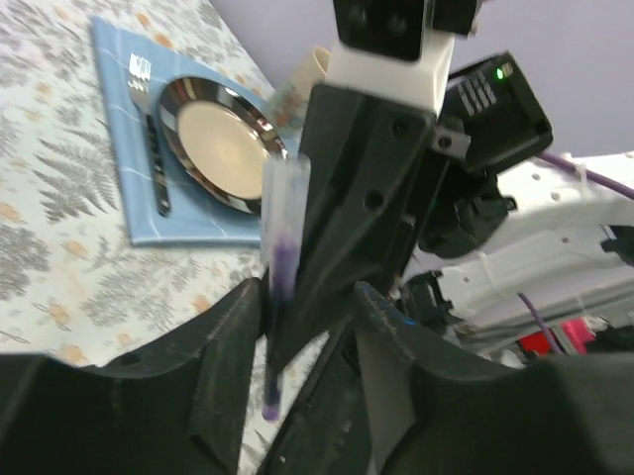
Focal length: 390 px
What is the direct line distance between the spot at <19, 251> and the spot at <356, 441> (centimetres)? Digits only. 42.0
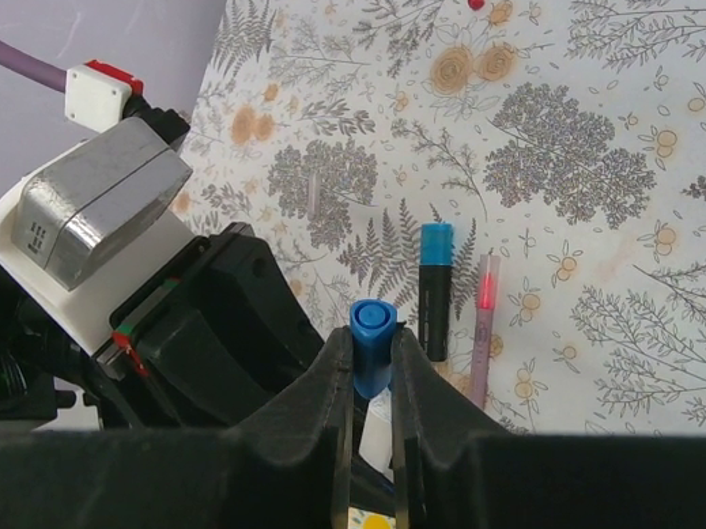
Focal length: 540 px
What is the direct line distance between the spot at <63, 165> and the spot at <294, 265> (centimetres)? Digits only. 39.5
